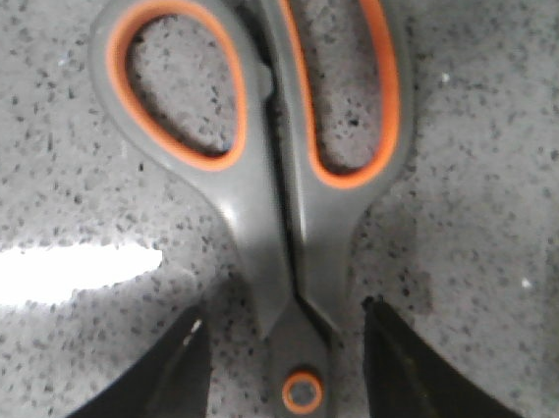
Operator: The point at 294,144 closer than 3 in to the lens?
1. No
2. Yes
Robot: 1.
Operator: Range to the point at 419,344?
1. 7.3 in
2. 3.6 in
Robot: 2.
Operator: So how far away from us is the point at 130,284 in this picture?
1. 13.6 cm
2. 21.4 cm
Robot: 1.
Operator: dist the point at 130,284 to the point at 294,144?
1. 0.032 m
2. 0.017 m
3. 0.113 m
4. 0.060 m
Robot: 4.
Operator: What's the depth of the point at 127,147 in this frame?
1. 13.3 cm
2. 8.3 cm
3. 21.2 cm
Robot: 1.
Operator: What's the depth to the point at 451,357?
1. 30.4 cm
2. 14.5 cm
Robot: 2.
